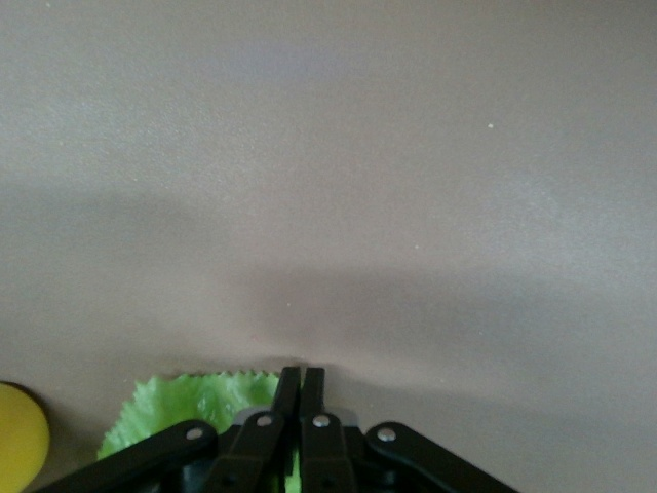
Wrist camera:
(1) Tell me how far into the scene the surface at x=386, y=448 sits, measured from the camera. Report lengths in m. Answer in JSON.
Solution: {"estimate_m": 0.104}
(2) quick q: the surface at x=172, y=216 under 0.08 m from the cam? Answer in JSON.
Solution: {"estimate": false}
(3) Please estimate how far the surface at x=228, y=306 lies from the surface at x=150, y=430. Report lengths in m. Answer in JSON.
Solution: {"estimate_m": 0.055}
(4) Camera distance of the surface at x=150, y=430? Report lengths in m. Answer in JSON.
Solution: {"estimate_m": 0.151}
